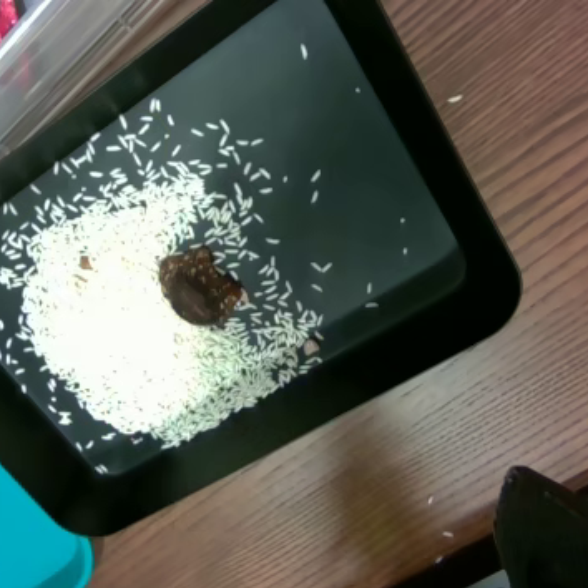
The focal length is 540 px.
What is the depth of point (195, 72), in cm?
25.0
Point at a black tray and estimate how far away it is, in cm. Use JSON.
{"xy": [449, 301], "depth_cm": 28.1}
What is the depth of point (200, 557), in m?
0.355
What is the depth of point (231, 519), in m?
0.343
